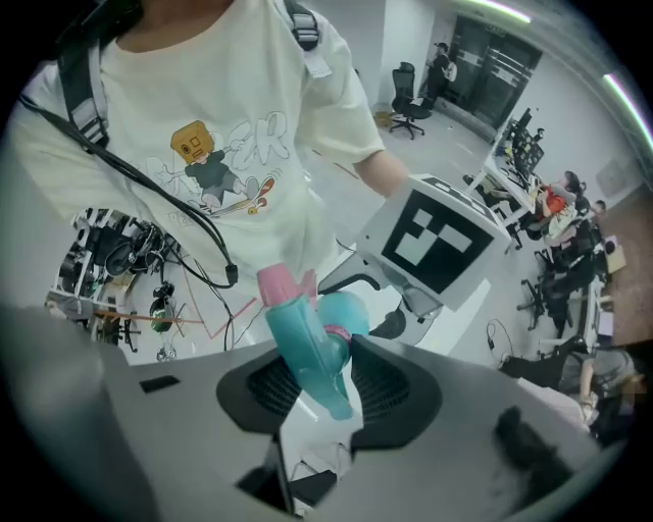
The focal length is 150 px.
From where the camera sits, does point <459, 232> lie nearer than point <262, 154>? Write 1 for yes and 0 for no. 1
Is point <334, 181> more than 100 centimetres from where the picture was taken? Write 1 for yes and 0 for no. 1
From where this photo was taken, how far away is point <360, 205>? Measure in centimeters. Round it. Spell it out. One hundred sixty-four centimetres
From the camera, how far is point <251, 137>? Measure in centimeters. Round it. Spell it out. Fifteen centimetres
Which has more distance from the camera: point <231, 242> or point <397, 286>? Point <231, 242>
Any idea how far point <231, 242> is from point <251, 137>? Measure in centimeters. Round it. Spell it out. Sixteen centimetres
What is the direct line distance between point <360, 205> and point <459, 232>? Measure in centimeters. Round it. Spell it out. One hundred seventy-two centimetres
